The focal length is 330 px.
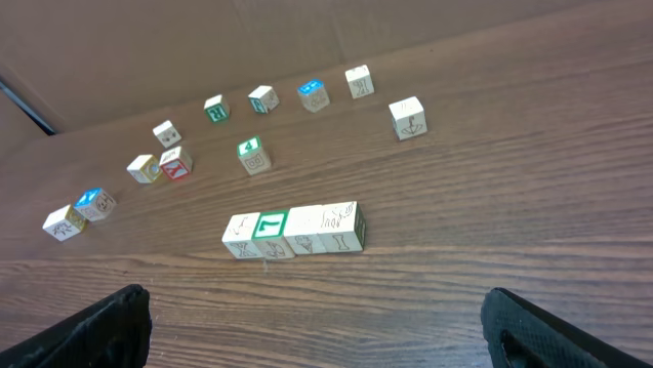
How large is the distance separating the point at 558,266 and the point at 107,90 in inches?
34.07

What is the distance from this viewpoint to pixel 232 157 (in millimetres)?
446

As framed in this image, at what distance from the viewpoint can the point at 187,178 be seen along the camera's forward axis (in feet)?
1.461

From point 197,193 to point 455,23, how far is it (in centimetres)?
42.9

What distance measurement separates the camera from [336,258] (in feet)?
0.891

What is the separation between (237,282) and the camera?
28.8cm

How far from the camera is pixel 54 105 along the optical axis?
815mm

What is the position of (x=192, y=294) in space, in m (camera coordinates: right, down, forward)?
(-0.120, 0.099, 0.295)

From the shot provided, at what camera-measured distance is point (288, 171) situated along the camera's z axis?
379 millimetres

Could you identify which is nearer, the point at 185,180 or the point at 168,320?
the point at 168,320

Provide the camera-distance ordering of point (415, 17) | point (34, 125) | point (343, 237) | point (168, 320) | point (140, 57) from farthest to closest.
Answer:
point (34, 125) > point (140, 57) > point (415, 17) > point (168, 320) > point (343, 237)

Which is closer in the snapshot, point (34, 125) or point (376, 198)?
point (376, 198)

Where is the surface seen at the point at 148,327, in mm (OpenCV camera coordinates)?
(-51, 41, 94)

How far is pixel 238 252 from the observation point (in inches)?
11.72

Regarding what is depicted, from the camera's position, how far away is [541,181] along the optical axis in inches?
10.18

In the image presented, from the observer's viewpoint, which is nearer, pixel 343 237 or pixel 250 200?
pixel 343 237

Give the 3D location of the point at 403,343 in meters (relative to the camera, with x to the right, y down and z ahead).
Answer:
(0.048, 0.100, 0.208)

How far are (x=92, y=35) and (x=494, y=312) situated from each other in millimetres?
808

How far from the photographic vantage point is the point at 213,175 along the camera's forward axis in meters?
0.428

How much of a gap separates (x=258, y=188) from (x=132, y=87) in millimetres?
522

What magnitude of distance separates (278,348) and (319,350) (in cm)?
3.1

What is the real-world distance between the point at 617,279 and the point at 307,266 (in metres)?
0.204

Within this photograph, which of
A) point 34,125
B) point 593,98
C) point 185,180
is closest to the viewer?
point 593,98
